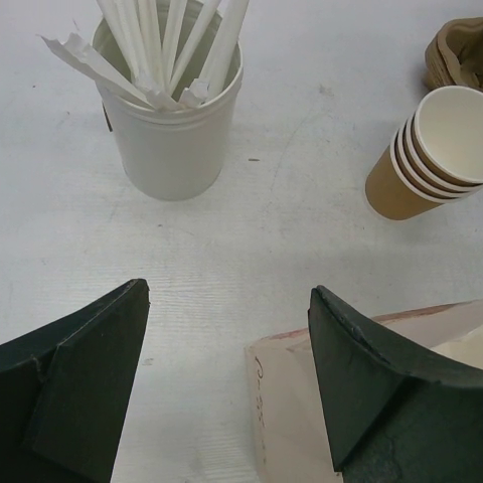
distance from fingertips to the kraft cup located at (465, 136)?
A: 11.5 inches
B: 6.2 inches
A
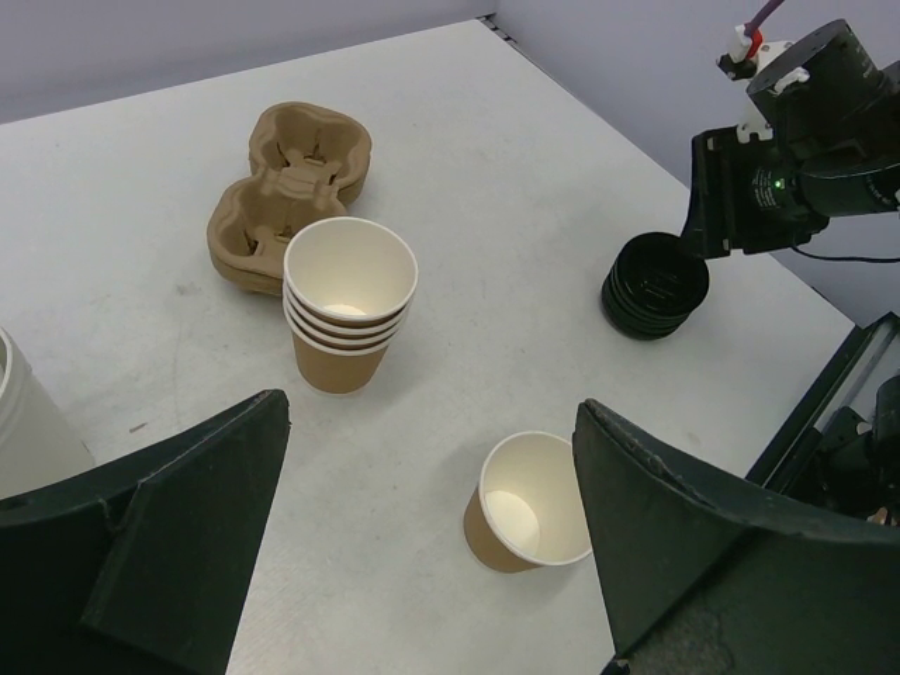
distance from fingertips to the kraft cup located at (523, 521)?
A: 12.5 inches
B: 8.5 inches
A
